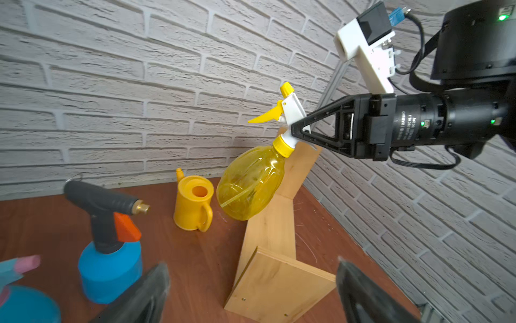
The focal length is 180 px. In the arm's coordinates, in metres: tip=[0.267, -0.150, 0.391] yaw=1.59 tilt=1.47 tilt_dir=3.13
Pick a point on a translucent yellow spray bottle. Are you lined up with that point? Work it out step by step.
Translucent yellow spray bottle: pixel (251, 184)
Where the gripper would land if lowered vertically: below the picture
Gap right in the picture: about 0.018 m
Gap up in the picture: about 0.159 m
Picture right, in the arm's axes = (cos(yaw), sin(yaw)) = (cos(1.59), sin(1.59)) = (-0.019, 1.000)
Picture up, in the arm's axes = (-sin(yaw), cos(yaw)) = (-1.000, -0.019)
Move = gap right * picture right + gap up * picture up = 0.018 * (-0.019, 1.000) + 0.159 * (-1.000, -0.019) = (-0.159, 0.015) m
Target = tip + move = (0.267, -0.150) + (-0.159, 0.015) = (0.108, -0.135) m
Distance to move = sqrt((-0.159)^2 + 0.015^2) = 0.160 m
Lined up (within 0.02 m)? 0.160 >= 0.02, so no
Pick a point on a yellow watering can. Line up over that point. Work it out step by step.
Yellow watering can: pixel (192, 207)
Where the gripper would land if lowered vertically: below the picture
Gap right in the picture: about -0.074 m
Gap up in the picture: about 0.291 m
Picture right, in the arm's axes = (cos(yaw), sin(yaw)) = (cos(1.59), sin(1.59)) = (-0.019, 1.000)
Picture up, in the arm's axes = (-sin(yaw), cos(yaw)) = (-1.000, -0.019)
Move = gap right * picture right + gap up * picture up = -0.074 * (-0.019, 1.000) + 0.291 * (-1.000, -0.019) = (-0.290, -0.080) m
Target = tip + move = (0.267, -0.150) + (-0.290, -0.080) = (-0.023, -0.230) m
Distance to move = sqrt((-0.290)^2 + (-0.080)^2) = 0.301 m
Lined up to begin with (within 0.02 m)? 0.301 >= 0.02, so no
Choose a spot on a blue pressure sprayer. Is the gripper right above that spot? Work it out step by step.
Blue pressure sprayer: pixel (110, 268)
Where the gripper would land if lowered vertically: below the picture
Gap right in the picture: about -0.166 m
Gap up in the picture: about 0.118 m
Picture right, in the arm's axes = (cos(yaw), sin(yaw)) = (cos(1.59), sin(1.59)) = (-0.019, 1.000)
Picture up, in the arm's axes = (-sin(yaw), cos(yaw)) = (-1.000, -0.019)
Move = gap right * picture right + gap up * picture up = -0.166 * (-0.019, 1.000) + 0.118 * (-1.000, -0.019) = (-0.115, -0.168) m
Target = tip + move = (0.267, -0.150) + (-0.115, -0.168) = (0.152, -0.318) m
Distance to move = sqrt((-0.115)^2 + (-0.168)^2) = 0.204 m
Lined up (within 0.02 m)? 0.204 >= 0.02, so no
